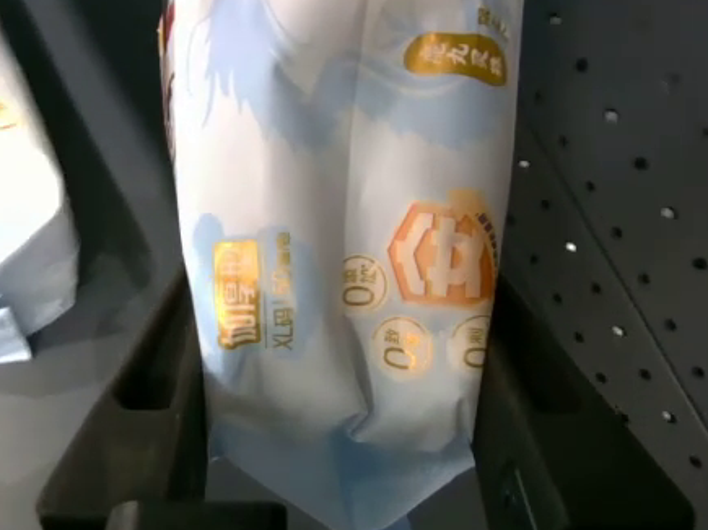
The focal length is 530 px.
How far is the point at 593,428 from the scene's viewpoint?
85 mm

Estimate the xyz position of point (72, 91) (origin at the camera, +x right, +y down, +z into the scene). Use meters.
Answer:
(-0.122, -0.075, 0.215)

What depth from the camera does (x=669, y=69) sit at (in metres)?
0.233

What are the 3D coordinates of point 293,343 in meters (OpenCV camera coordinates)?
(-0.011, 0.014, 0.093)

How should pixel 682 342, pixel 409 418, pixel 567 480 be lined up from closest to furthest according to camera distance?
pixel 567 480 < pixel 409 418 < pixel 682 342

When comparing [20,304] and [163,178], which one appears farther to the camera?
[163,178]

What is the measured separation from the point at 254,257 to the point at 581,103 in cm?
21.9

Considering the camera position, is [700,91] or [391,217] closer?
[391,217]

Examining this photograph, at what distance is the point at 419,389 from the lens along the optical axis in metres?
0.102

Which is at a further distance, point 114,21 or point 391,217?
point 114,21

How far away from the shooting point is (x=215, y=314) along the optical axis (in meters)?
0.092

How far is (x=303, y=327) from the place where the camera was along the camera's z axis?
0.305 ft

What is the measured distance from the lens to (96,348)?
0.192m

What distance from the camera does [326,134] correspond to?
8.6 centimetres

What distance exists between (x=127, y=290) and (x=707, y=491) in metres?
0.299

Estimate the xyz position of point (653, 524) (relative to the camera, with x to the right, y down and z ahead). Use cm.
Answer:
(3.7, 3.3, 7.1)

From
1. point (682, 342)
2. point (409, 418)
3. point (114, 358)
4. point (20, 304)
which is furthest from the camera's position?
point (682, 342)

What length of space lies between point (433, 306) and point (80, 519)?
0.064 metres

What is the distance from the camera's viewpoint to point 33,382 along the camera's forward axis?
17.8 cm

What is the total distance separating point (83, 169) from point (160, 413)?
0.539 feet

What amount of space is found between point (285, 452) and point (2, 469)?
0.127 meters

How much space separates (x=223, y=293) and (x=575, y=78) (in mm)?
224

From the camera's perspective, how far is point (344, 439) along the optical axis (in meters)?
0.103
